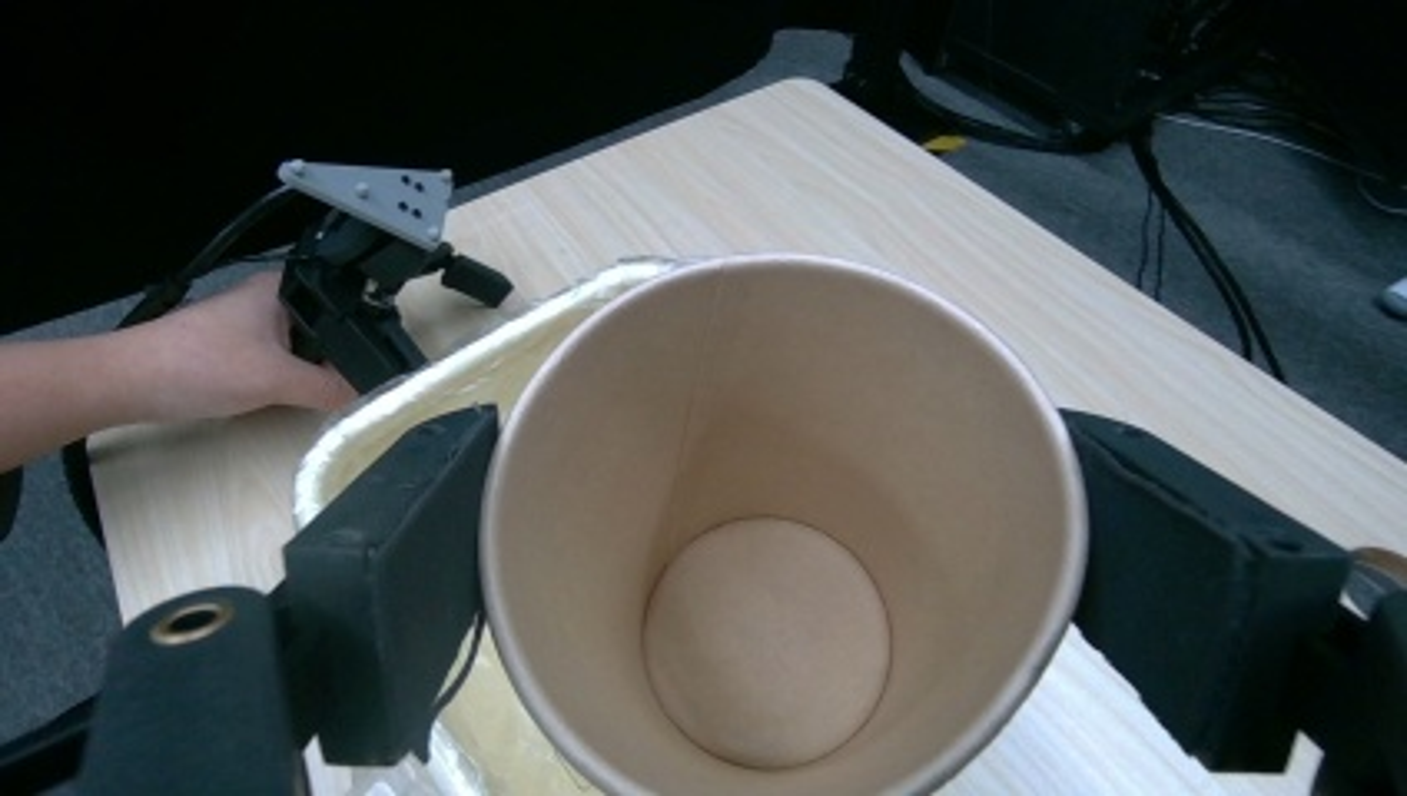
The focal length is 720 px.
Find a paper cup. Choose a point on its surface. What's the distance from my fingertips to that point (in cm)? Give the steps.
Where the fingertips would meet: pixel (758, 452), depth ≈ 11.2 cm
Paper cup: pixel (781, 532), depth ≈ 16.2 cm
Forward = object depth - fingertip depth = 16.2 - 11.2 = 5.0 cm
Right of the fingertips ≈ 0.9 cm
Down from the fingertips ≈ 2.2 cm
Distance = √(forward² + right² + down²) = √(5.0² + 0.9² + 2.2²) = 5.5 cm
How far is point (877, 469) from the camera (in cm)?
12.4
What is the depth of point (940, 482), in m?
0.106
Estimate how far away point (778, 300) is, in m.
0.098
